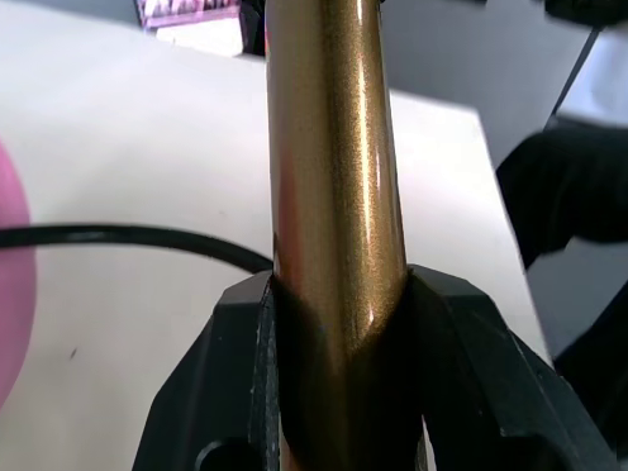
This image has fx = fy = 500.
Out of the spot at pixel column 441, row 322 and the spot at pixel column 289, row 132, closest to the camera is the spot at pixel column 441, row 322.
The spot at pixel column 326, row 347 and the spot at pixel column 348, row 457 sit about 17 millimeters from each other.
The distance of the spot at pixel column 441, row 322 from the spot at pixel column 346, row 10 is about 63 millimeters.
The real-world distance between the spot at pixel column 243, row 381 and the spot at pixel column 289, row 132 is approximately 51 millimeters.
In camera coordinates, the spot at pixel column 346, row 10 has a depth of 98 millimeters.
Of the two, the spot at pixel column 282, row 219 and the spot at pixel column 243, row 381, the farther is the spot at pixel column 282, row 219.
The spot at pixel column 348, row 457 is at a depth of 78 millimeters.
